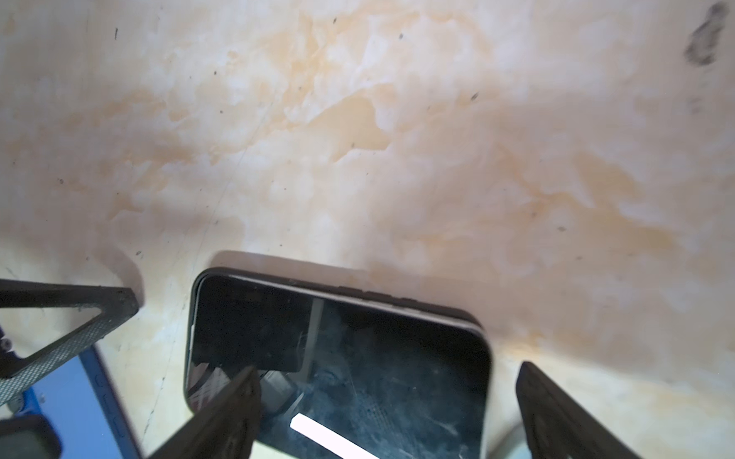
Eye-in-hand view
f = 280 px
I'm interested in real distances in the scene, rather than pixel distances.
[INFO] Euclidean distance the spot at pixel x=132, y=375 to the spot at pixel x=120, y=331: 2.6 cm.
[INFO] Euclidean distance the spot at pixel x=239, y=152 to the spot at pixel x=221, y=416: 11.8 cm.
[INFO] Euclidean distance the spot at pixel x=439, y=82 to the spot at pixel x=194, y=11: 14.5 cm.
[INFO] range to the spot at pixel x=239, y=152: 15.5 cm.
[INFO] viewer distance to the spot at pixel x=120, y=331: 18.0 cm.
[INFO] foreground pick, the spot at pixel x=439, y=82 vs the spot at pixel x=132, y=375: The spot at pixel x=439, y=82.
